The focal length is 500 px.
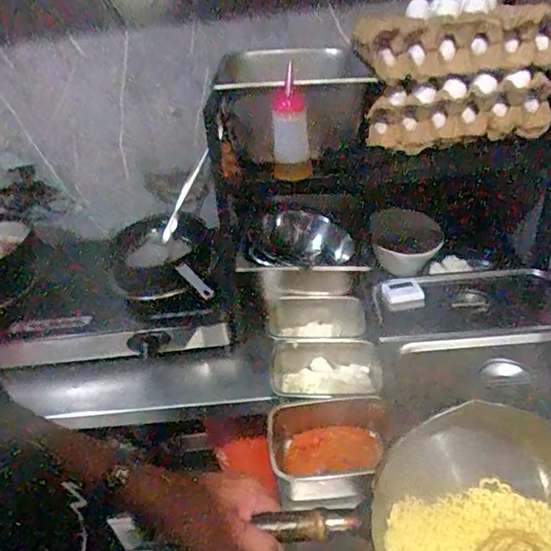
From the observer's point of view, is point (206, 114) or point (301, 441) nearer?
point (301, 441)

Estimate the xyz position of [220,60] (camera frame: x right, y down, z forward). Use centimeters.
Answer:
(-11.8, -46.1, 107.9)

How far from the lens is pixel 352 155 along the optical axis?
100.1 centimetres

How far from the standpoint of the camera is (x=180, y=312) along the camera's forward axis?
99.1 centimetres

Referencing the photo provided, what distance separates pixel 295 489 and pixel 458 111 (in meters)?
0.644

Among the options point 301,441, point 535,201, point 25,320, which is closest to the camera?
point 301,441

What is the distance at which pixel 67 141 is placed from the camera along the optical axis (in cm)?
119.5

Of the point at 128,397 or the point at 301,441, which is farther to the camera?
the point at 128,397

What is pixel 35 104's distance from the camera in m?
1.147

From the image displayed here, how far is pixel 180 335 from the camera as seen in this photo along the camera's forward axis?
3.226ft

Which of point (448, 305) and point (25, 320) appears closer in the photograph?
point (448, 305)

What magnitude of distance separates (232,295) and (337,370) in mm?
265

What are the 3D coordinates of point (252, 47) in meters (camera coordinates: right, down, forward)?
(-0.048, -0.483, 1.065)

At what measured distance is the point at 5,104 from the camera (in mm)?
1139

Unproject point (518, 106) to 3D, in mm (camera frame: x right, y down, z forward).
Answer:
(400, -278, 827)

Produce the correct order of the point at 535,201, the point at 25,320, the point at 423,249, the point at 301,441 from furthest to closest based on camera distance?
the point at 423,249
the point at 25,320
the point at 535,201
the point at 301,441

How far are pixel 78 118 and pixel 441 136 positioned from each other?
0.811 metres

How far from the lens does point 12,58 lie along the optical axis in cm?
109.1

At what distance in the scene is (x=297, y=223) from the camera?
3.879ft

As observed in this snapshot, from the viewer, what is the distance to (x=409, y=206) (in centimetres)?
104.5

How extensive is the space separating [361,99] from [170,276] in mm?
512

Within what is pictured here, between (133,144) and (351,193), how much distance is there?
1.725 feet

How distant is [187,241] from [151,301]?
167 mm
